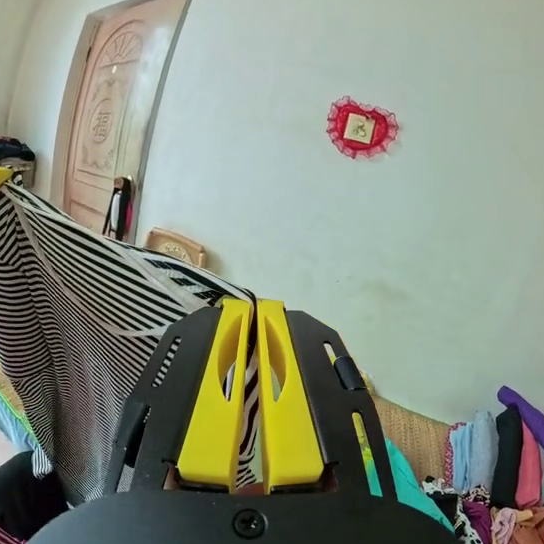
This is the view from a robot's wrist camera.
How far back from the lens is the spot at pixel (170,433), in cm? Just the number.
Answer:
5.9
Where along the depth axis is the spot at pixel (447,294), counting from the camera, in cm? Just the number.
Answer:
137.7
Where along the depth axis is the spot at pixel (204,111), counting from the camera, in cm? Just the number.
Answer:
173.9
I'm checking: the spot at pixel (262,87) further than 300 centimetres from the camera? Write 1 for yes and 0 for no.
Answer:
0
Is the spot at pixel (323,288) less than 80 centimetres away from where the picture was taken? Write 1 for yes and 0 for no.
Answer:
0
